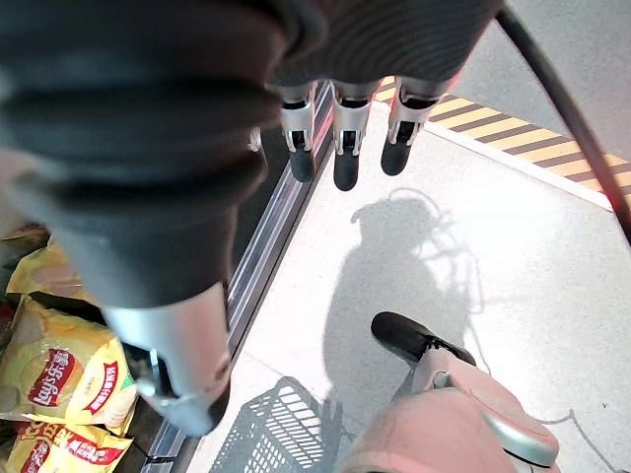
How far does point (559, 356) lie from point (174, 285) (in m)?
0.728

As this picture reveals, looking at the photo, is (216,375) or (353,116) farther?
(353,116)

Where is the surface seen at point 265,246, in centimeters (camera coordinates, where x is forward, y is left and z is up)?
(63.1, 7.1, 1.0)

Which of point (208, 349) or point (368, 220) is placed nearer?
point (208, 349)

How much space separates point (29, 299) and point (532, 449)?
66.5cm

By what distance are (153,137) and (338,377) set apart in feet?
2.092

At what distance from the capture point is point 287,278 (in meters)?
0.671

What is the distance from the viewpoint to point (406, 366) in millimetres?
602

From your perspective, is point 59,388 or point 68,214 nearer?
point 68,214

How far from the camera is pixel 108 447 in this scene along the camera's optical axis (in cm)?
49.2

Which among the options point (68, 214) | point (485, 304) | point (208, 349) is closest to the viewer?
point (68, 214)

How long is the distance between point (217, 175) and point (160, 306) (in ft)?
0.095

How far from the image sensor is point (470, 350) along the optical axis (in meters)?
0.589

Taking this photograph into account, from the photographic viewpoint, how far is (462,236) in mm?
631

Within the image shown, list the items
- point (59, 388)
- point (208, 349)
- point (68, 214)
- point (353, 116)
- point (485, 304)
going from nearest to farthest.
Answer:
point (68, 214) → point (208, 349) → point (353, 116) → point (59, 388) → point (485, 304)

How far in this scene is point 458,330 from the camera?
599 millimetres

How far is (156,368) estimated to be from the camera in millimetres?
72

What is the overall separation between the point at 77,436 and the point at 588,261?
0.930 m

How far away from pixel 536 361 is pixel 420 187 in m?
0.390

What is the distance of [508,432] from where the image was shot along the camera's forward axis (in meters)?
0.262

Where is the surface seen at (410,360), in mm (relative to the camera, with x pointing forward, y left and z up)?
(542, -191, -189)

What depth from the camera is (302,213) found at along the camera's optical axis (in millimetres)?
690

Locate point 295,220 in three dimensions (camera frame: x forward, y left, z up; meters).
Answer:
(0.683, 0.012, 0.069)
